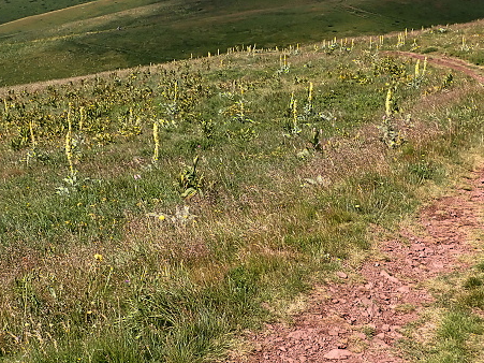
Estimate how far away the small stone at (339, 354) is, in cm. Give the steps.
Opposite edges: (324, 354), (352, 354)
Physical size ≈ 31.7 cm
Apparent size = 352 − 324 = 28 px
Focal length ≈ 500 px
Distance from the camera = focal length × physical size / apparent size = 500 × 31.7 / 28 = 566.1 cm
